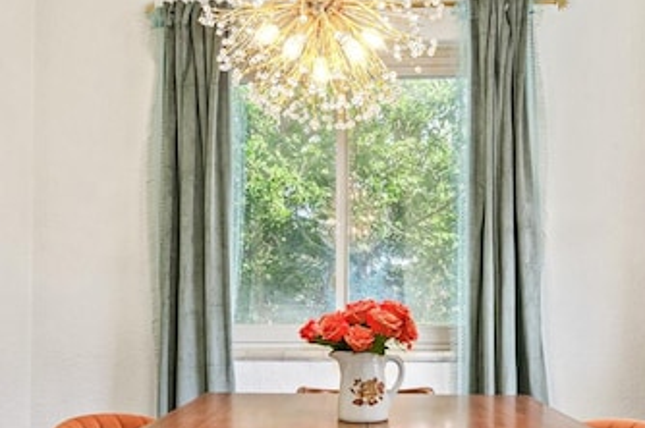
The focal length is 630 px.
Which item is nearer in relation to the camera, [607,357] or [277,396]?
[277,396]

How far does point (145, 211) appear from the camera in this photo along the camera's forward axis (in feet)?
9.38

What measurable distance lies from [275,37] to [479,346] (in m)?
1.49

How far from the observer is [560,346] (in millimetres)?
2697

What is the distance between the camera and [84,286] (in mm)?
2838

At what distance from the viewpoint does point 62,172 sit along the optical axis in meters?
2.91

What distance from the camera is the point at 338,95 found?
2012mm

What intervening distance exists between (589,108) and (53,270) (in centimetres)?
250

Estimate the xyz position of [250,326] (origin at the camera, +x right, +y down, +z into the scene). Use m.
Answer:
(-0.33, 0.52, 2.83)

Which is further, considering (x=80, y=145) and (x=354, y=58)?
(x=80, y=145)

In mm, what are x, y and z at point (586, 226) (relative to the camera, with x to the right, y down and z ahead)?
(1163, 60, 2756)

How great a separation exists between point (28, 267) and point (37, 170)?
17.2 inches

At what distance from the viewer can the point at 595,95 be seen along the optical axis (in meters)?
2.83

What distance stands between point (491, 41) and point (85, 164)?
73.0 inches

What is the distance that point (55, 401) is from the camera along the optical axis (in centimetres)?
277

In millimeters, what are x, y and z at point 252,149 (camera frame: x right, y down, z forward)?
(-317, -284, 2916)

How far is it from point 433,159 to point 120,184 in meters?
1.41

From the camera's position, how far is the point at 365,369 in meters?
1.61

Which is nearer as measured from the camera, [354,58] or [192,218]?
[354,58]

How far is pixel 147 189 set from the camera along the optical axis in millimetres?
2865

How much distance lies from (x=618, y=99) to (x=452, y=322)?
1233 millimetres
